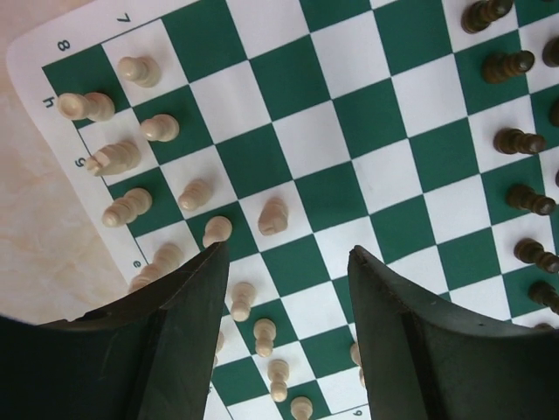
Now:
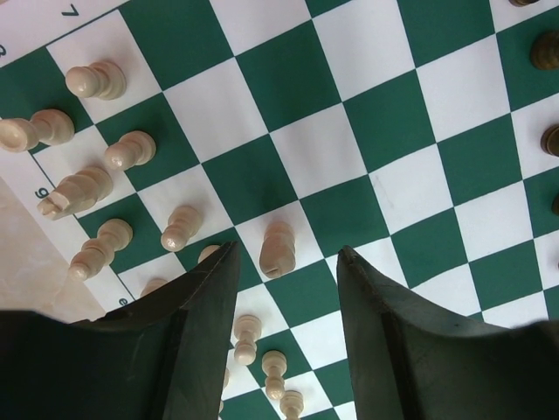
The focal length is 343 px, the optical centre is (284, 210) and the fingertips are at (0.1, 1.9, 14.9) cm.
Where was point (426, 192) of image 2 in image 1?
[400, 179]
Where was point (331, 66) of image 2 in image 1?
[323, 71]
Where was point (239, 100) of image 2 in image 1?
[249, 94]
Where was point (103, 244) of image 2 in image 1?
[130, 202]
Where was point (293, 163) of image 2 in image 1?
[290, 148]
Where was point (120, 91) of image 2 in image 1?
[155, 81]
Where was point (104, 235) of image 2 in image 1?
[130, 198]
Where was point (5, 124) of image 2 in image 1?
[67, 97]
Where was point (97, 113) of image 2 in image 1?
[134, 98]
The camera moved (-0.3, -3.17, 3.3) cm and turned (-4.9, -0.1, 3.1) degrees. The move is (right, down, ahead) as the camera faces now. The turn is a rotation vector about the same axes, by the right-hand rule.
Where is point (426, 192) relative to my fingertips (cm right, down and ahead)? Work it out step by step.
In image 1: (400, 179)
Lens distortion: small
Corrected for the turn = (400, 179) rotated by (4.9, 0.1, -3.1) degrees = (399, 143)
Disparity in y = 143 - 192 = -49 px
Pixels from centre = 143 - 210 = -67 px
Depth = (focal length * move down - pixels from centre * move ahead) / disparity = (343 * (-3.17) - (-67) * 3.3) / (-49) = (-1087.31 - (-221.1)) / (-49) = -866.21 / (-49) = 17.7 cm
Right of the camera = (x - centre x) * depth / focal length = (426 - 284) * 17.7 / 343 = 7.3 cm
Down from the camera = (y - centre y) * depth / focal length = (192 - 210) * 17.7 / 343 = -0.9 cm
Offset = (right, down, depth) - fingertips = (7.3, -0.9, 17.7) - (0.1, 1.9, 14.9) = (7.2, -2.8, 2.8) cm
Would closing now pinch that exact spot? no
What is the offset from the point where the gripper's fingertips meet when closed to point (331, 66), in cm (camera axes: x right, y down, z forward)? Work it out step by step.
In image 1: (323, 71)
Lens distortion: small
Corrected for the turn = (323, 71) rotated by (4.9, 0.1, -3.1) degrees = (316, 33)
Disparity in y = 33 - 66 = -33 px
Pixels from centre = 33 - 210 = -177 px
Depth = (focal length * move down - pixels from centre * move ahead) / disparity = (343 * (-3.17) - (-177) * 3.3) / (-33) = (-1087.31 - (-584.1)) / (-33) = -503.21 / (-33) = 15.2 cm
Right of the camera = (x - centre x) * depth / focal length = (331 - 284) * 15.2 / 343 = 2.1 cm
Down from the camera = (y - centre y) * depth / focal length = (66 - 210) * 15.2 / 343 = -6.4 cm
Offset = (right, down, depth) - fingertips = (2.1, -6.4, 15.2) - (0.1, 1.9, 14.9) = (2.0, -8.3, 0.3) cm
Would closing now pinch that exact spot? no
